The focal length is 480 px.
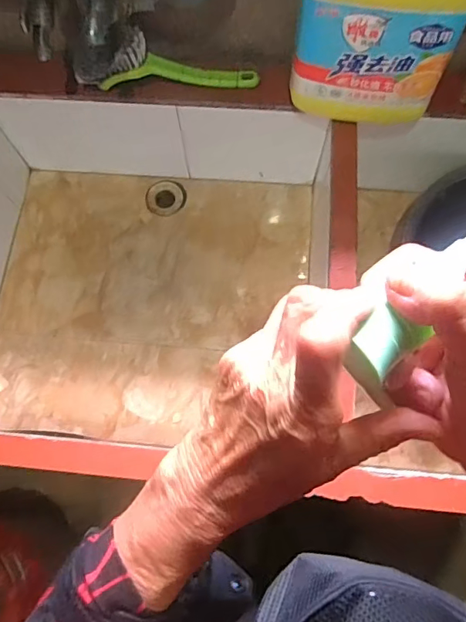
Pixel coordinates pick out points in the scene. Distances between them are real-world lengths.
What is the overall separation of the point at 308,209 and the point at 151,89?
0.310 meters

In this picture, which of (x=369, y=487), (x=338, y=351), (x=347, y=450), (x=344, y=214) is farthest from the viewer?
(x=344, y=214)

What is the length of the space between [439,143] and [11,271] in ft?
2.288

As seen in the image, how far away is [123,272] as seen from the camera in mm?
796

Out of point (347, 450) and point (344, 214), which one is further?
point (344, 214)

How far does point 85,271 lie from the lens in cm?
80.3

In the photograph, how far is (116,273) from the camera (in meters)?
0.797

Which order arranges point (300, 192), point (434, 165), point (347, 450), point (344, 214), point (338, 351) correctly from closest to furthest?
point (338, 351)
point (347, 450)
point (344, 214)
point (434, 165)
point (300, 192)

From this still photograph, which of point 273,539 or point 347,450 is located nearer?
point 347,450

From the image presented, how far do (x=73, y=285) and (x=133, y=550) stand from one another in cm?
61.2

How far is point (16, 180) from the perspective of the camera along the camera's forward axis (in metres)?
0.834

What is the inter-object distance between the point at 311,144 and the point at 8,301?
0.563m

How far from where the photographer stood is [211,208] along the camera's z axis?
82.5 cm

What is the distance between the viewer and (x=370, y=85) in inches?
22.94

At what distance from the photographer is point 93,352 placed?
0.754m

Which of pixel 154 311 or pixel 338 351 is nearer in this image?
pixel 338 351

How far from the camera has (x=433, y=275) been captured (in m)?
0.235

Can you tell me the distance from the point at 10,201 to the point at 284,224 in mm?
467

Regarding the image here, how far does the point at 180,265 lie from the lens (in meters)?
0.789

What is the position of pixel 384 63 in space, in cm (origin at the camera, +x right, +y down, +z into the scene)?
(17.4, -28.3, 55.2)

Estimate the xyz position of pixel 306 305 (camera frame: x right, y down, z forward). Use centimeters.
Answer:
(3.2, -0.2, 21.2)

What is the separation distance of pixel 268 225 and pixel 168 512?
62.1 cm

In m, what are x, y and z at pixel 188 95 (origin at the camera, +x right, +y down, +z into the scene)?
(-0.066, -0.323, 0.721)
